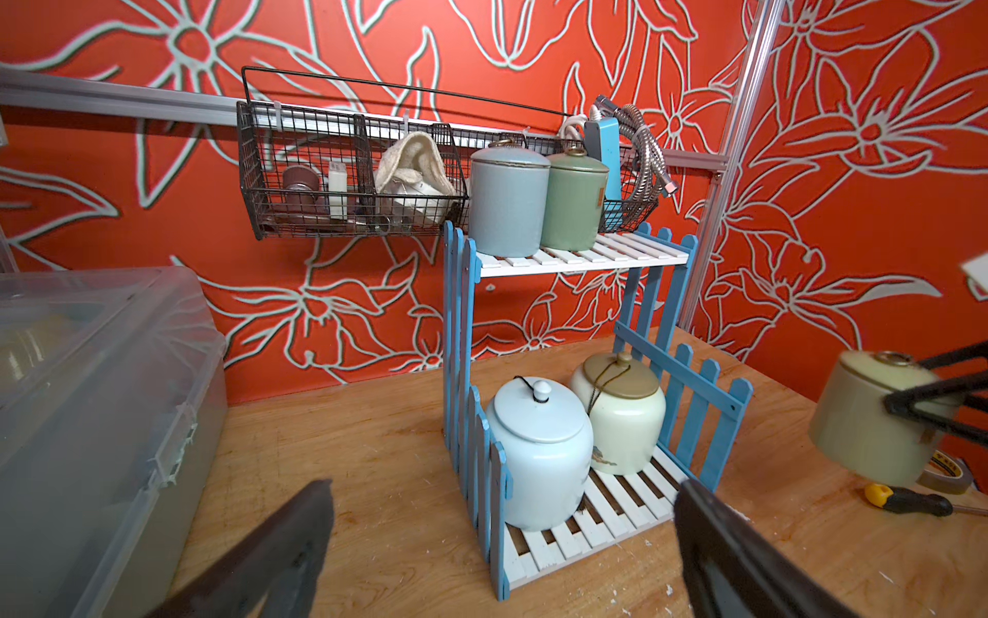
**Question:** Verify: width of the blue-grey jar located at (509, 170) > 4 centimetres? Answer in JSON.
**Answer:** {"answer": true}

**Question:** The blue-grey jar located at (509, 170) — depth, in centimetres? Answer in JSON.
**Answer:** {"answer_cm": 30.6}

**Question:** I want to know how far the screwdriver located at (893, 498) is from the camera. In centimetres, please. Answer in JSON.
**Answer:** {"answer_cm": 43.6}

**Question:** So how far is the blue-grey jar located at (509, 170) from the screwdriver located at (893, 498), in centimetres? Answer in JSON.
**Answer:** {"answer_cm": 61.0}

